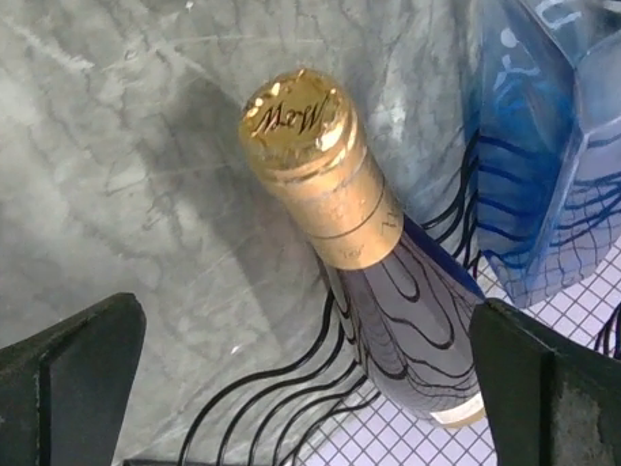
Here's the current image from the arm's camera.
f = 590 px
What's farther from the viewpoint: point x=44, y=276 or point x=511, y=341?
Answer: Point x=44, y=276 is further away.
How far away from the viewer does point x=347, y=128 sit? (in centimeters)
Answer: It's roughly 13.4 cm from the lens.
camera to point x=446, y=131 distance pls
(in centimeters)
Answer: Around 27.8 cm.
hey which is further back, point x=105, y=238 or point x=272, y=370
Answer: Point x=272, y=370 lies farther out.
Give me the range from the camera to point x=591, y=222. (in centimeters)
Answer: It's 25.9 cm away.
